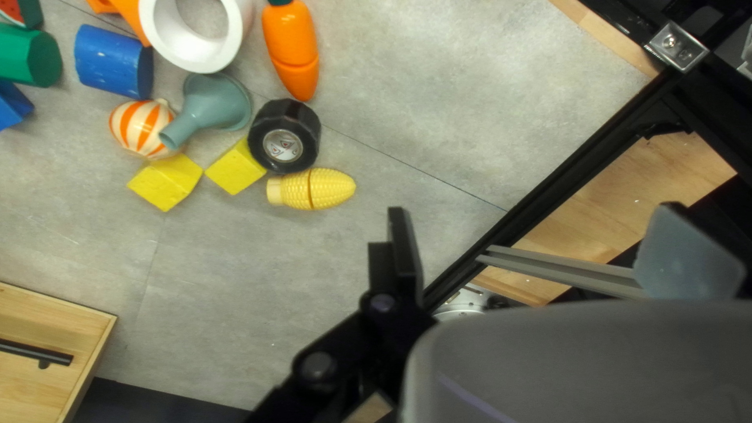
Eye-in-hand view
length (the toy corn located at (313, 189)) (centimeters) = 7.9
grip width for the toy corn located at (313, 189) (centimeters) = 3.6
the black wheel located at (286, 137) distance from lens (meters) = 0.330
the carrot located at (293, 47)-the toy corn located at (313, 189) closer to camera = carrot
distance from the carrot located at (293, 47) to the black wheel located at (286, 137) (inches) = 2.9
